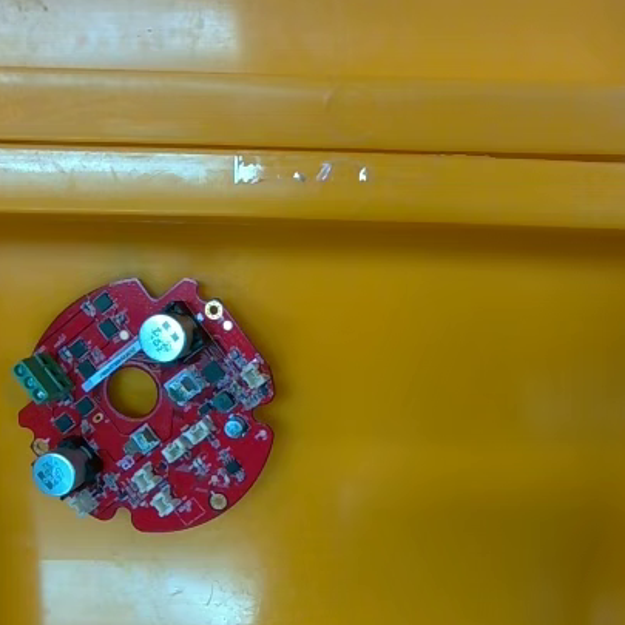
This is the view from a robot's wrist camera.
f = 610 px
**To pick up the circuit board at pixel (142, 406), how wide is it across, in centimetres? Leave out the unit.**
8.5

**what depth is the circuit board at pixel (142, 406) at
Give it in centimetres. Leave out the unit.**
21.8

